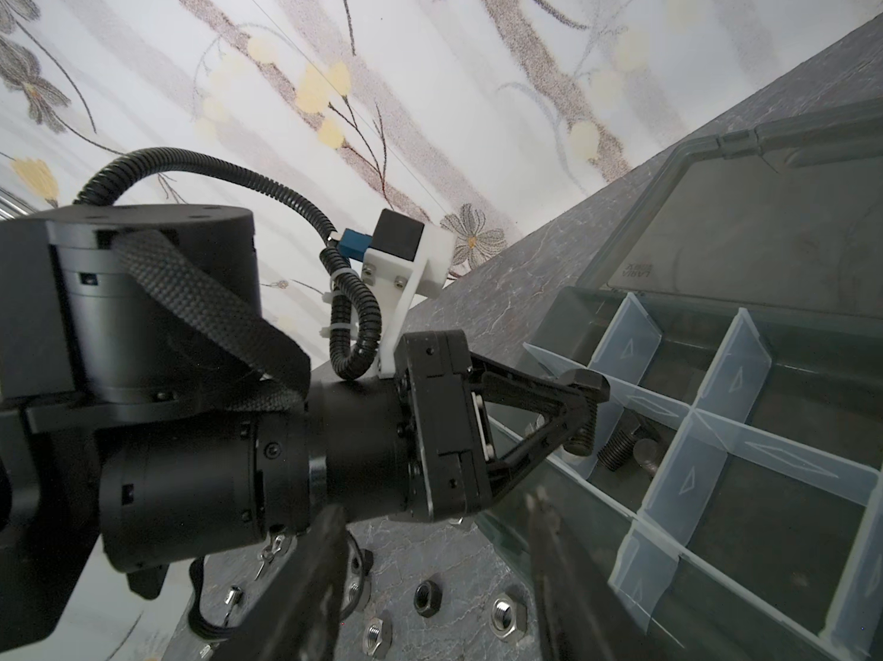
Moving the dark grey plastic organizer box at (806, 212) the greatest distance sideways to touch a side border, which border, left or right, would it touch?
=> Left.
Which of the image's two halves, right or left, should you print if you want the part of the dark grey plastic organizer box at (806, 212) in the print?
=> Right.
